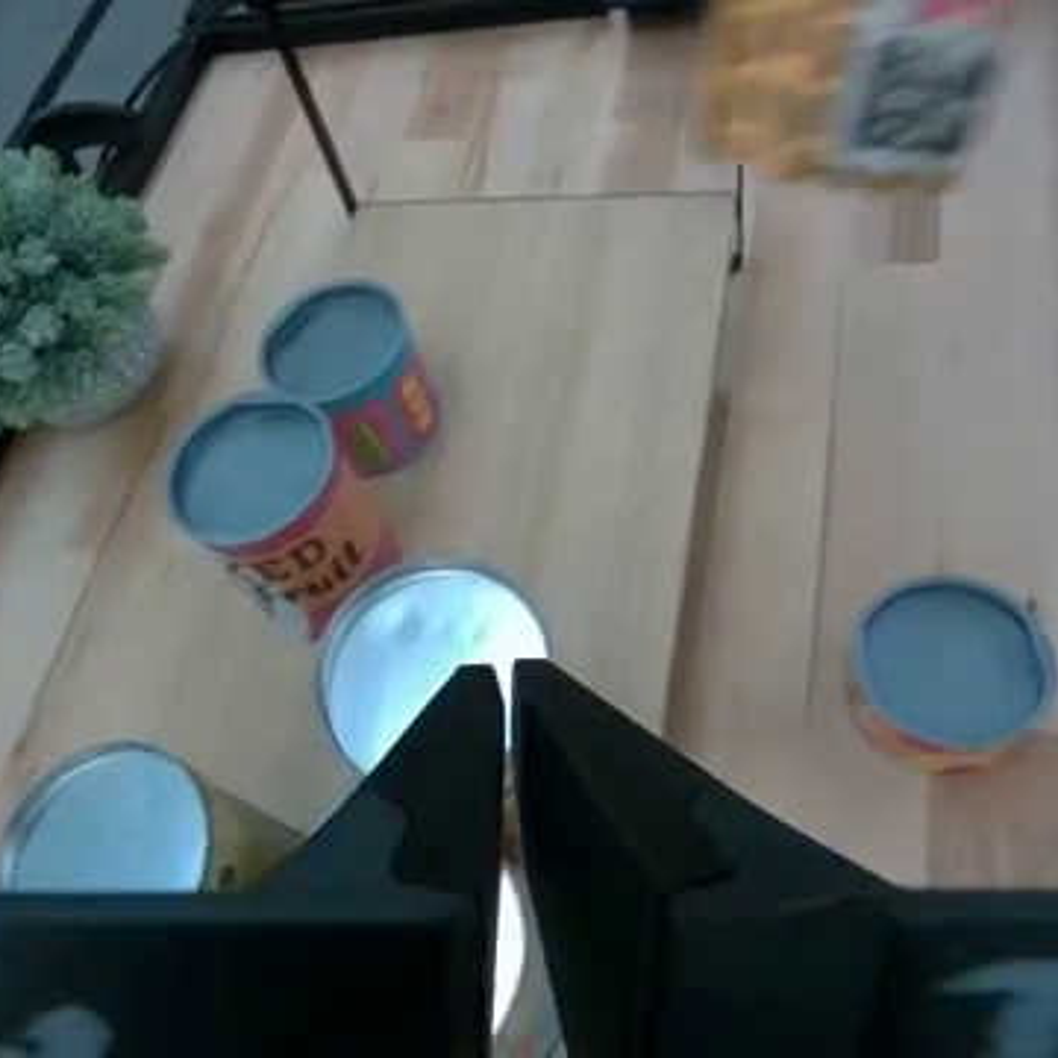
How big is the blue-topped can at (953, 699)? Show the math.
Real span ≈ 6.9 cm
Edge pixels: (953, 577), (953, 768)
Span in pixels = 768 - 577 = 191 px
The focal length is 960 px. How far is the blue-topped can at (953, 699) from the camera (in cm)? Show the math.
Depth = focal length · real span / span in pixels = 960 · 6.9 / 191 = 34.7 cm
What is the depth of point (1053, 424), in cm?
39.7
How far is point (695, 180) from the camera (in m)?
0.522
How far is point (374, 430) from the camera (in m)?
0.402
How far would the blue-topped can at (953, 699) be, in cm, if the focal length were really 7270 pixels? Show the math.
Depth = focal length · real span / span in pixels = 7270 · 6.9 / 191 = 262.6 cm
